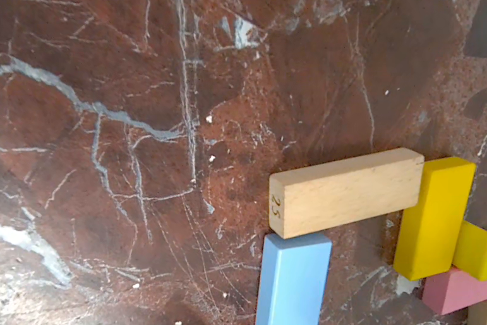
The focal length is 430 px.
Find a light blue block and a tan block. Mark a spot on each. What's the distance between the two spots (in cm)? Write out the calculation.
Light blue block: pixel (295, 260), depth ≈ 19.7 cm
Tan block: pixel (321, 196), depth ≈ 19.0 cm
Difference in the image plane ≈ 2.9 cm
Depth difference = 19.7 - 19.0 = 0.7 cm
Total distance = √(difference in the image plane² + depth difference²) = √(2.9² + 0.7²) = 3.0 cm
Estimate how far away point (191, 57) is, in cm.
16.1
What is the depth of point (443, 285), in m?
0.248
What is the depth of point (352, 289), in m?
0.241
